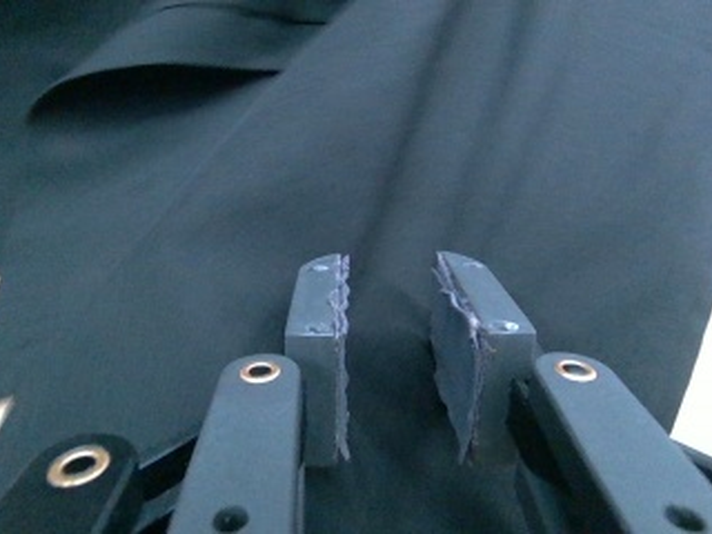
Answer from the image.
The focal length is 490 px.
Query: Pick the nearer of the spot at pixel (374, 83) and the spot at pixel (170, 279).
Result: The spot at pixel (170, 279).
Query: What is the depth value of the spot at pixel (666, 114)? A rough figure will do.
Result: About 0.16 meters.
Query: Check if the spot at pixel (161, 392) is closer to camera than the spot at pixel (521, 221). Yes or no?
Result: Yes.
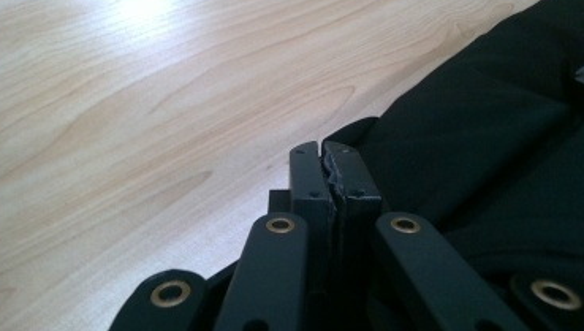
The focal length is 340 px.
Query: Pick the nearer of the spot at pixel (244, 11) and the spot at pixel (144, 81).
Result: The spot at pixel (144, 81).
Query: What is the depth value of the spot at pixel (382, 83)? A rough figure will do.
Result: About 0.21 meters.
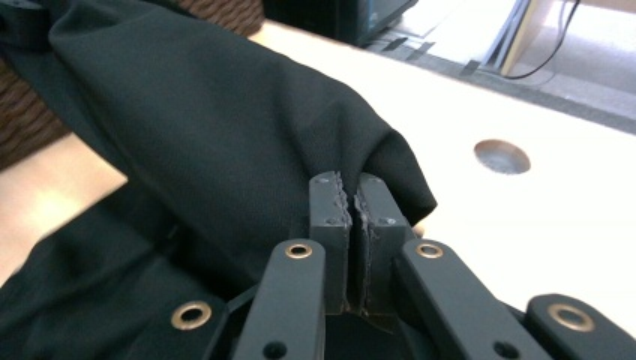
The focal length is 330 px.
Query: Pick the nearer of the spot at pixel (152, 245) and the spot at pixel (585, 77).
Result: The spot at pixel (152, 245).
Query: What is the depth value of the spot at pixel (377, 189)? A rough figure will do.
Result: About 0.10 meters.
